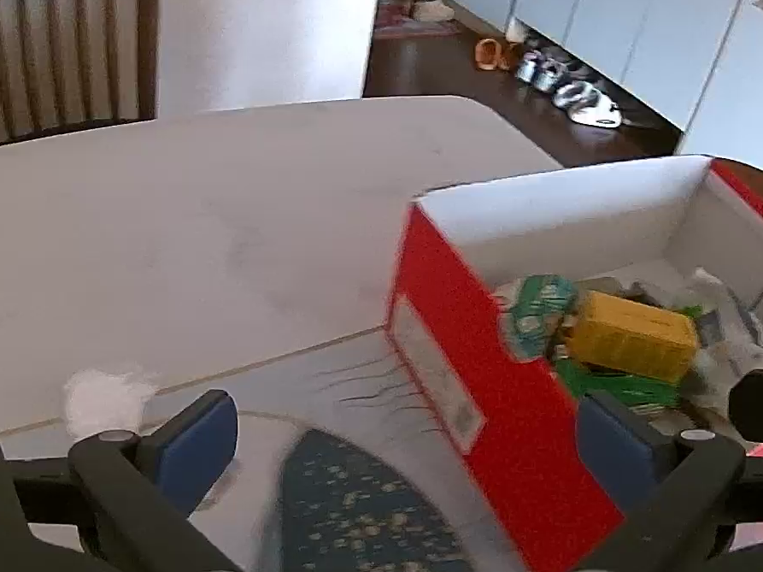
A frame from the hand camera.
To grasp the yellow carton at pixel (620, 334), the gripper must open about 4 cm.
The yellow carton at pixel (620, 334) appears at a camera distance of 35 cm.
